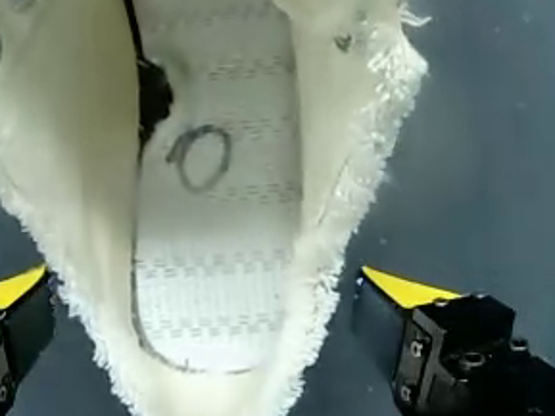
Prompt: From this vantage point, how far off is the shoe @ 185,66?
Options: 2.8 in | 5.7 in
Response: 5.7 in

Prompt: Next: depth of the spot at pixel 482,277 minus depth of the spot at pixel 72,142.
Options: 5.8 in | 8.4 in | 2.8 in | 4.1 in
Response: 2.8 in

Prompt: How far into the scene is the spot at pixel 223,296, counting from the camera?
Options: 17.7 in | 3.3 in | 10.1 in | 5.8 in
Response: 5.8 in

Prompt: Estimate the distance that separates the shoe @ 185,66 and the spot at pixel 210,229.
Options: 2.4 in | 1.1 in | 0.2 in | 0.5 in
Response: 2.4 in

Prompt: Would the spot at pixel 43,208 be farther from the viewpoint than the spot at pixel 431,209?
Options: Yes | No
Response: No

